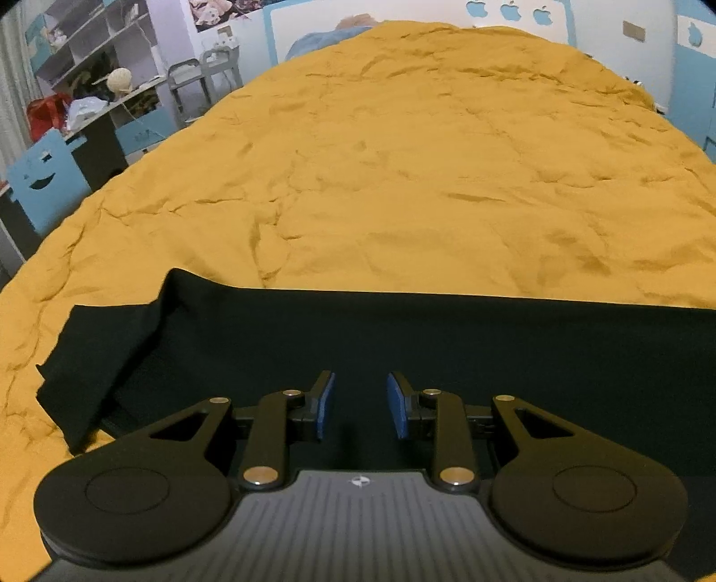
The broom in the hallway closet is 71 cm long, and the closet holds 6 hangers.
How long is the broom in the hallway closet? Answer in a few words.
71 cm
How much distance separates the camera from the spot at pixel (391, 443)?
Estimated at 0.171 m.
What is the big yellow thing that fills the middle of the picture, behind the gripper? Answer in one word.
Quilt
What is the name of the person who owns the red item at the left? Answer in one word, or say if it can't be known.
Unknown
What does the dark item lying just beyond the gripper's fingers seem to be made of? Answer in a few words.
Dark woven fabric
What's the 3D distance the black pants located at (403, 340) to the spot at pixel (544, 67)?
Roughly 1.122 m in a straight line.
